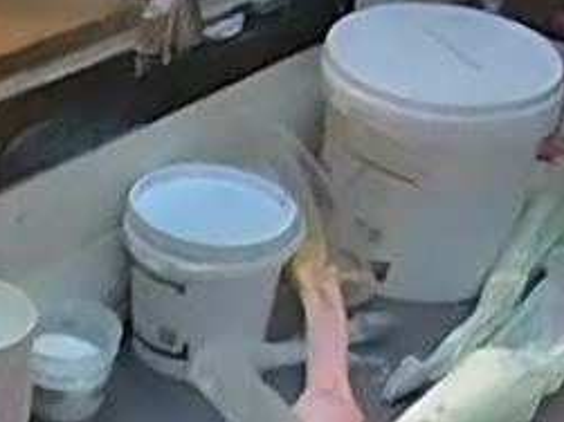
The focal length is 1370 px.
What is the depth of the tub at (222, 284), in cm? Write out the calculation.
Edges: (181, 163), (181, 380)
True size: about 16.9 cm
Apparent size = 380 - 163 = 217 px
Distance = focal length * true size / apparent size = 1370 * 16.9 / 217 = 106.7 cm
